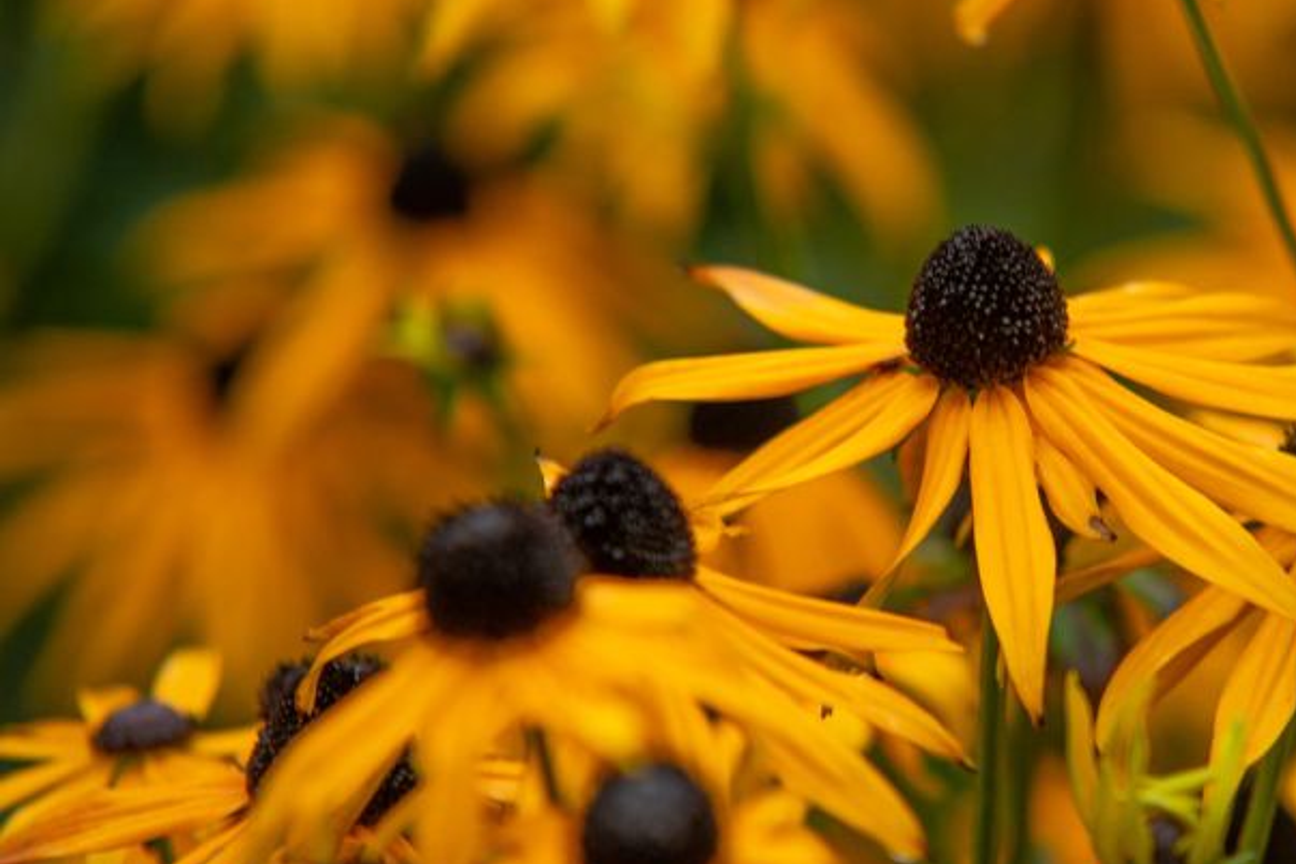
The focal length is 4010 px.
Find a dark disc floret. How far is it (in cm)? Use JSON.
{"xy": [985, 310], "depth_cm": 36.8}
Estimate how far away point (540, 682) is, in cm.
33.5
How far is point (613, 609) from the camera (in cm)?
34.0
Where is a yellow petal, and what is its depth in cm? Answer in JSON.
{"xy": [1011, 538], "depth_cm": 35.4}
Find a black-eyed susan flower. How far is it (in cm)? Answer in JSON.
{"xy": [1049, 420], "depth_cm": 36.8}
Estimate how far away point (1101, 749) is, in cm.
35.2
